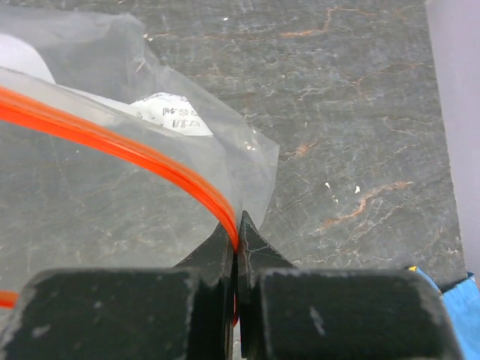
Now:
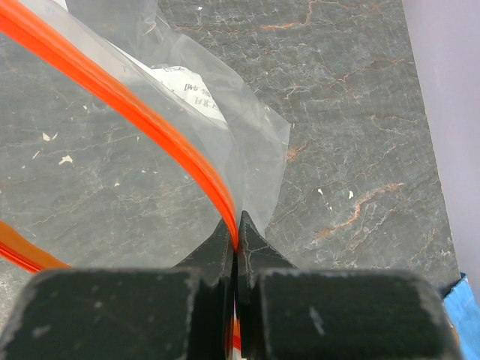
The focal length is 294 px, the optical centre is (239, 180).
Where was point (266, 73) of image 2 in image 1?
[283, 77]
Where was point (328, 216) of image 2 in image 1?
[333, 207]
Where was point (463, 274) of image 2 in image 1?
[470, 274]
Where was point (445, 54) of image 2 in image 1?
[467, 57]
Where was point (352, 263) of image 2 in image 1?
[354, 252]
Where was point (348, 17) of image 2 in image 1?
[367, 23]
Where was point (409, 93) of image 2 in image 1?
[425, 96]
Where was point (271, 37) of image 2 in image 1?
[289, 44]
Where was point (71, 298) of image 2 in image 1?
on the gripper
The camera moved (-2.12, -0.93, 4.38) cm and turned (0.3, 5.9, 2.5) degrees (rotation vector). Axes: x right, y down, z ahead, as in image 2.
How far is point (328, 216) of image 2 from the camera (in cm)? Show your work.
Match in image 1: (333, 207)
Lens distortion: small
With the camera's turn undone = (333, 207) rotated by (-0.3, -5.9, -2.5) degrees = (302, 204)
Shift in x = 302 − 328 = -26 px
Pixels from centre = 302 − 239 = 63 px
Depth = (focal length × move right − pixels from centre × move ahead) ÷ shift = (294 × (-2.12) − 63 × 4.38) ÷ (-26) = (-623.28 − 275.94) ÷ (-26) = -899.22 ÷ (-26) = 34.6 cm
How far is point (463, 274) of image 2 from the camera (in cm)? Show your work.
Match in image 1: (470, 274)
Lens distortion: small
With the camera's turn undone = (470, 274) rotated by (-0.3, -5.9, -2.5) degrees = (428, 260)
Shift in x = 428 − 463 = -35 px
Pixels from centre = 428 − 239 = 189 px
Depth = (focal length × move right − pixels from centre × move ahead) ÷ shift = (294 × (-2.12) − 189 × 4.38) ÷ (-35) = (-623.28 − 827.82) ÷ (-35) = -1451.1 ÷ (-35) = 41.5 cm
